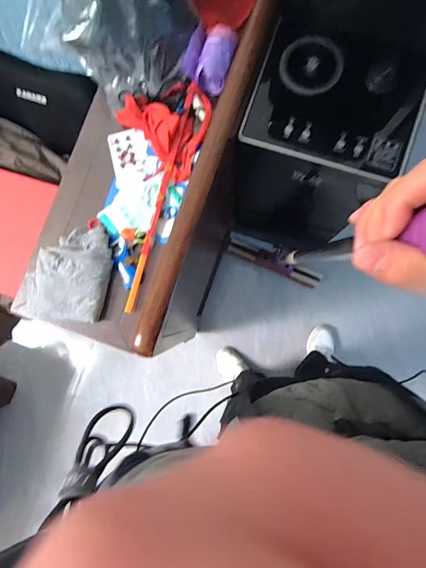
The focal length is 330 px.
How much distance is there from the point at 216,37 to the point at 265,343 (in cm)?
98.8

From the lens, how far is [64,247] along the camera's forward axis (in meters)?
0.597

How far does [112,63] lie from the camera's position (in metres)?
0.596

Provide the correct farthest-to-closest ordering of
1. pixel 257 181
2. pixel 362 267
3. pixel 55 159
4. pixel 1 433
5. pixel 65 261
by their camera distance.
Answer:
pixel 1 433, pixel 257 181, pixel 55 159, pixel 65 261, pixel 362 267

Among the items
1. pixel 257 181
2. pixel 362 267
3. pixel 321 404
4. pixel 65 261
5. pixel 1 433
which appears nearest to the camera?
pixel 362 267

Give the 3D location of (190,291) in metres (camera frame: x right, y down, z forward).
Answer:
(-0.071, 0.022, 1.021)

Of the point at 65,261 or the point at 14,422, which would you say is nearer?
the point at 65,261

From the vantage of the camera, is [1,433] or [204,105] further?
[1,433]

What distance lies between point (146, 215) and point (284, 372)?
2.955 feet

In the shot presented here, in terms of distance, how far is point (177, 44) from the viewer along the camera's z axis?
0.594 m

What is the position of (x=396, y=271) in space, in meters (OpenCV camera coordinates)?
(0.104, -0.007, 0.185)

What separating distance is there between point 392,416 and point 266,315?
921 millimetres

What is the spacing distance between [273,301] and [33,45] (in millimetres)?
1012

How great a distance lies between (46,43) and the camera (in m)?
0.565

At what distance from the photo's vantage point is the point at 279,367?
4.163 feet

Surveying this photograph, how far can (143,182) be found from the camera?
62.6 cm

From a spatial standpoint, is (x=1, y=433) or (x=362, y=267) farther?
(x=1, y=433)

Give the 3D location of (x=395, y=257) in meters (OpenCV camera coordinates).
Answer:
(0.103, -0.015, 0.184)

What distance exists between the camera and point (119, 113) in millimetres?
632

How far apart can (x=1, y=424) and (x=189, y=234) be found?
4.020ft

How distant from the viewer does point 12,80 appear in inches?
30.00

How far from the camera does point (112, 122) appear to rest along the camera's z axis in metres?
0.646

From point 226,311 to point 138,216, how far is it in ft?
2.375
